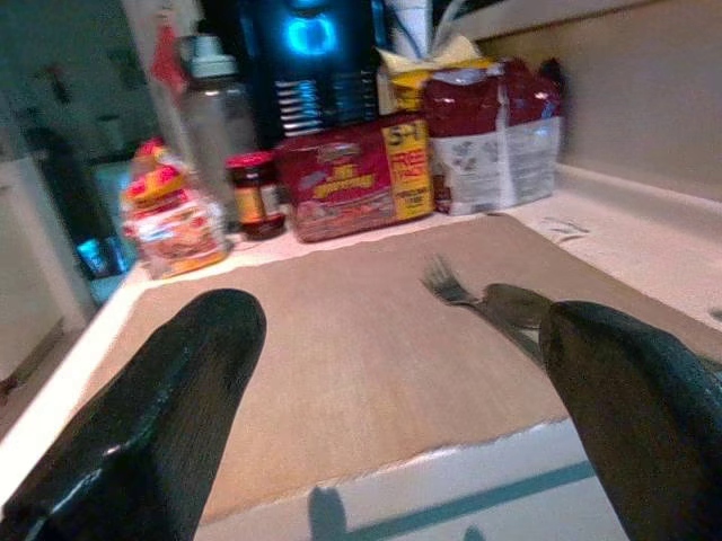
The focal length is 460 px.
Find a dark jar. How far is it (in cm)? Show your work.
Position in the image: (252, 174)
Endpoints: (248, 153), (265, 237)
Size in pixels = √((265 - 248)² + (237 - 153)²) = 86 px
Real size ≈ 10.6 cm
Depth = focal length × real size / size in pixels = 460 × 10.6 / 86 = 56.7 cm
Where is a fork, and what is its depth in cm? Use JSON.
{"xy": [440, 281], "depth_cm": 40.9}
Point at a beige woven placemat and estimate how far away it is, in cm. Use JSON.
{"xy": [377, 374], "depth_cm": 30.0}
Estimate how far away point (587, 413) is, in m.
0.09
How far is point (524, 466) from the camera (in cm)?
24.4
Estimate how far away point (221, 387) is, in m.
0.08
